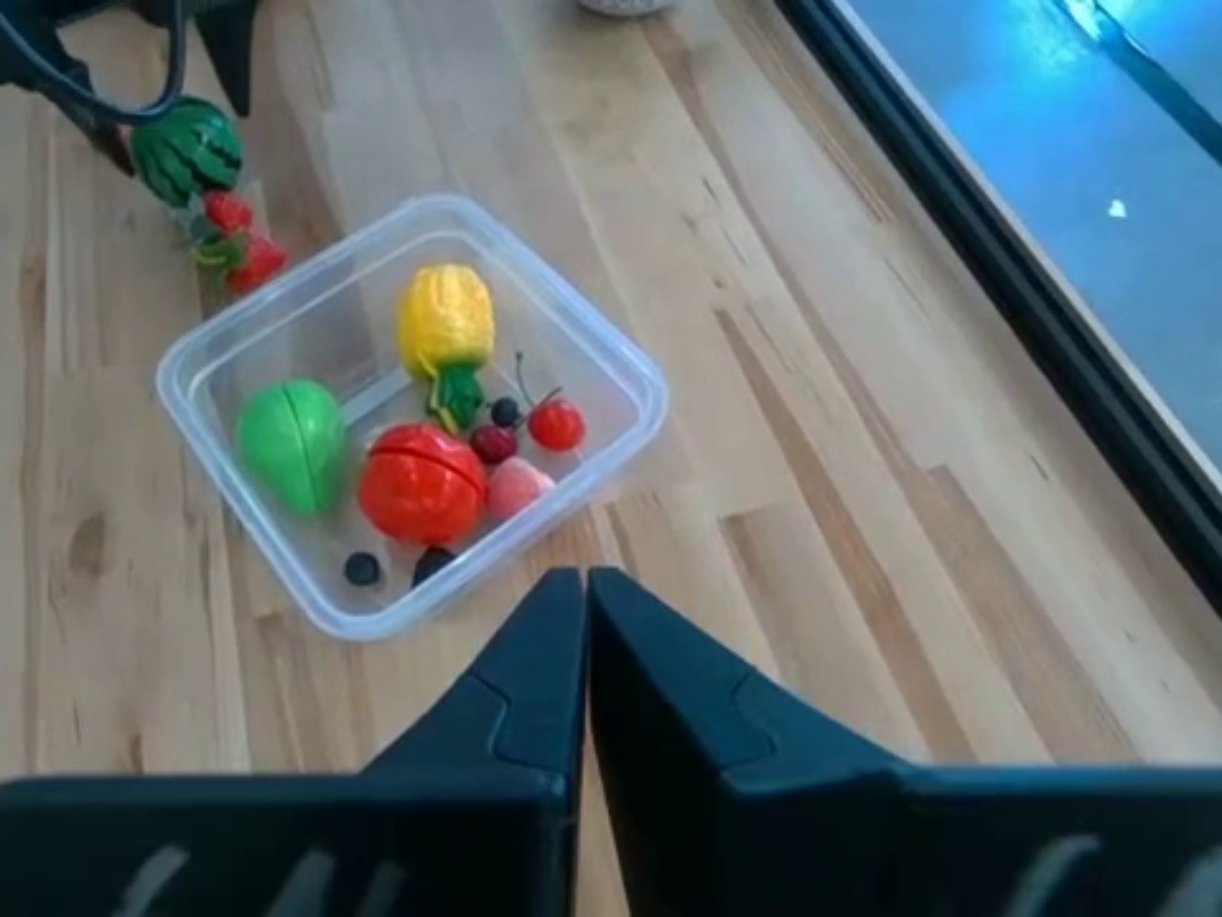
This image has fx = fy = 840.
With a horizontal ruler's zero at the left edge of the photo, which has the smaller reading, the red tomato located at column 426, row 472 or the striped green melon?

the striped green melon

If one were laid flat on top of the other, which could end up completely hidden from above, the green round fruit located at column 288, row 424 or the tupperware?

the green round fruit

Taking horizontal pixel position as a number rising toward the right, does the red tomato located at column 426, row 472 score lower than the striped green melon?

no

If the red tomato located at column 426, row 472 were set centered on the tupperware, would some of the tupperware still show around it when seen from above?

yes

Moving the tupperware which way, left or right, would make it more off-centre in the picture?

left

